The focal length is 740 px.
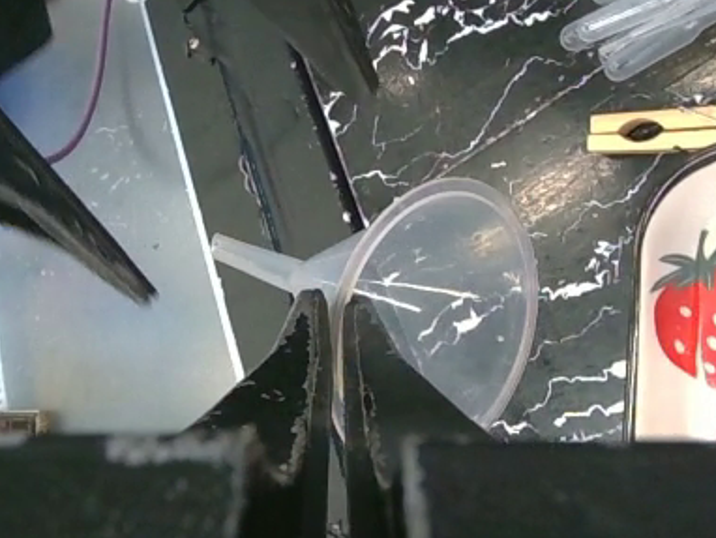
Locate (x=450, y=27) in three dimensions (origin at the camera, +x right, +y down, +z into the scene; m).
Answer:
(0.051, -0.132, 0.393)

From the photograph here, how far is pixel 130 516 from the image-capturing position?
33 mm

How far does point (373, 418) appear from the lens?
87 mm

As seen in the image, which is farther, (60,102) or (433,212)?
(60,102)

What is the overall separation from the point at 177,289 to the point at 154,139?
0.123m

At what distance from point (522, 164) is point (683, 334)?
11.1cm

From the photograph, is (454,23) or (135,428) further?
(135,428)

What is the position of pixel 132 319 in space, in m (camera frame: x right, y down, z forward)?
(-0.176, 0.039, 0.572)

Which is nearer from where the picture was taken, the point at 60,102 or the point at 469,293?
the point at 469,293

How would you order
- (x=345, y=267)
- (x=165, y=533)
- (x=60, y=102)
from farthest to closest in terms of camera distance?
1. (x=60, y=102)
2. (x=345, y=267)
3. (x=165, y=533)

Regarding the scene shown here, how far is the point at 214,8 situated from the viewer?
0.525 m

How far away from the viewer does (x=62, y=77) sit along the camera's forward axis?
2.212 ft

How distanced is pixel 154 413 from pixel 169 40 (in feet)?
0.934

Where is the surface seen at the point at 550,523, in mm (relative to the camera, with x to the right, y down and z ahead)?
(8, 11, 33)

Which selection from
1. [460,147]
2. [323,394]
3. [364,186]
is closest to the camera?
[323,394]

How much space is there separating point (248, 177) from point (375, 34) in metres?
0.130

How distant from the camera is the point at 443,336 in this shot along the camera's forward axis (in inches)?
6.42

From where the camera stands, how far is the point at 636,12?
0.983 ft

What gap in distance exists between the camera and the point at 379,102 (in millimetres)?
424

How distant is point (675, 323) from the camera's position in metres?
0.304

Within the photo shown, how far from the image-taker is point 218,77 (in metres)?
0.518

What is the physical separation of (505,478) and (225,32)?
524mm

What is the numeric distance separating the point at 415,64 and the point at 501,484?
39.4 cm
